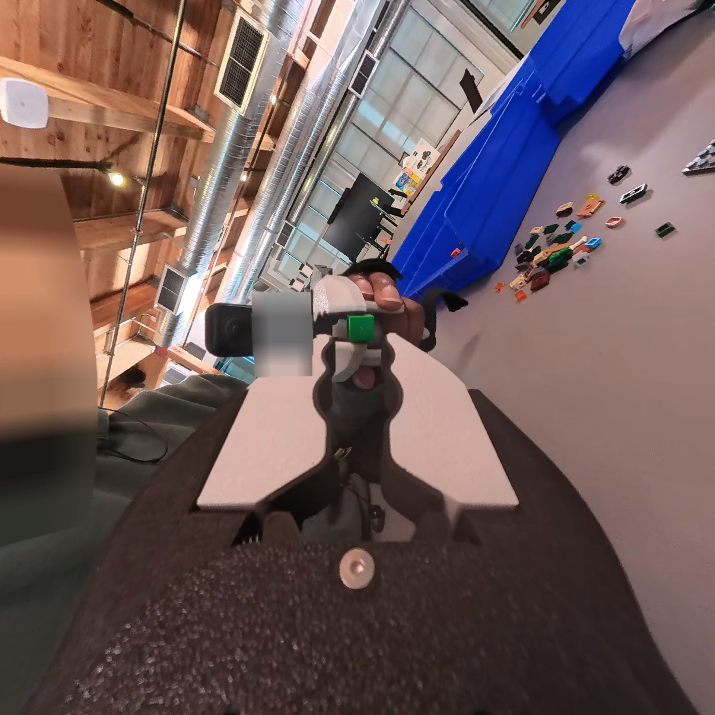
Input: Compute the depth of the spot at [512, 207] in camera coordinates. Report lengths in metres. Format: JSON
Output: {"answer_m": 0.401}
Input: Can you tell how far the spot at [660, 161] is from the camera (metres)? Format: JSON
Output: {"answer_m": 0.241}
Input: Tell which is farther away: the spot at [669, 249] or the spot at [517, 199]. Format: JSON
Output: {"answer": "spot at [517, 199]"}
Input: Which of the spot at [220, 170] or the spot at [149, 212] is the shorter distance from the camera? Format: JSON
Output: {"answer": "spot at [220, 170]"}
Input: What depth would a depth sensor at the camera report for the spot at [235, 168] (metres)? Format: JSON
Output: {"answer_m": 3.485}
